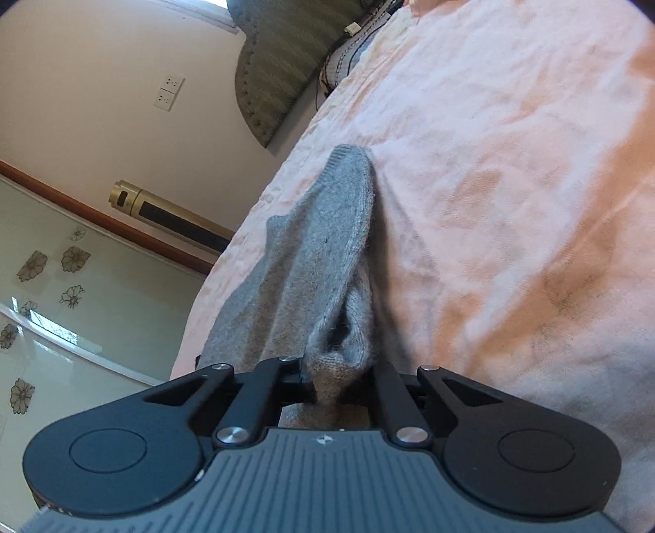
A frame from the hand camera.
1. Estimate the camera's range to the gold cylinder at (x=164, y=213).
45.7 inches
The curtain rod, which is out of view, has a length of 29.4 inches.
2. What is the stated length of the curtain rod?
The stated length of the curtain rod is 29.4 inches.
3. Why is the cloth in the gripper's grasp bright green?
The cloth in the gripper's grasp is not bright green; it is grey.
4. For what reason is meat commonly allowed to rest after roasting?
Resting allows the meat to retain more of its juices when it is carved.
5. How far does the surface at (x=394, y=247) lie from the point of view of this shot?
6.8 inches
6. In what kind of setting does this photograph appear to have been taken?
It appears to have been taken indoors, in what looks like a bedroom.
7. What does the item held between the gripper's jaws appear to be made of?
It appears to be made of a soft, knitted fabric.
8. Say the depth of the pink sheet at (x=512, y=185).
4.3 inches
